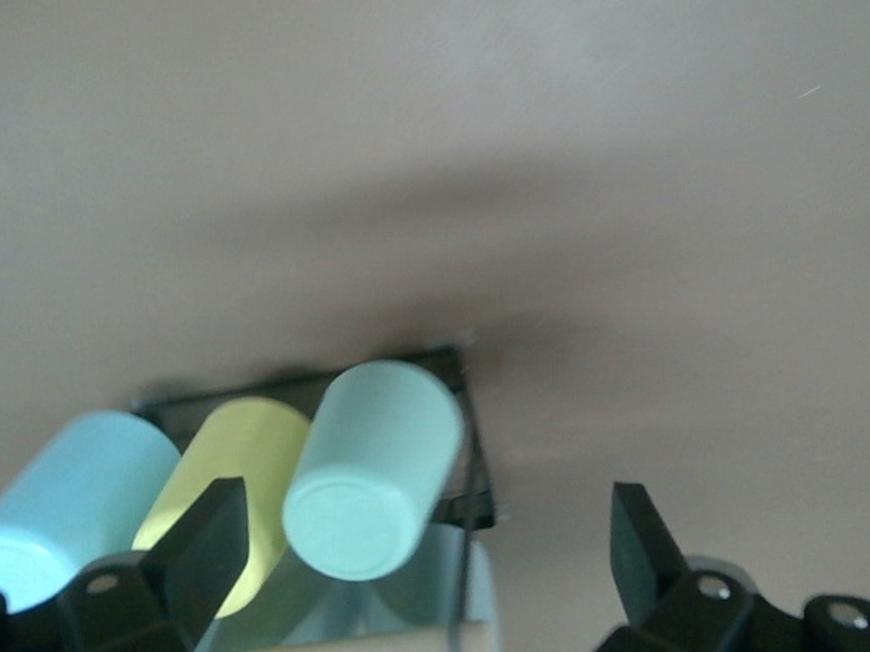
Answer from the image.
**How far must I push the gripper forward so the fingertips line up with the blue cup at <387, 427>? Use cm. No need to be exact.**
11

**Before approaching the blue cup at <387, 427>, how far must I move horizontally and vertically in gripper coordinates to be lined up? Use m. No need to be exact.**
0.03 to the left and 0.02 down

